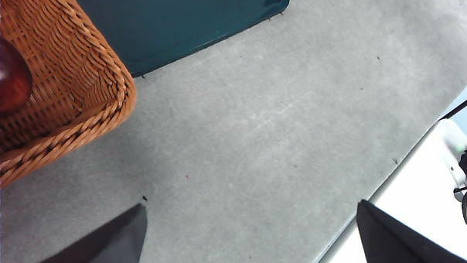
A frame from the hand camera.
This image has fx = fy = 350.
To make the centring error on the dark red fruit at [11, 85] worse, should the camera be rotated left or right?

right

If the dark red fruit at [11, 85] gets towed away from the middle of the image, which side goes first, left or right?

left

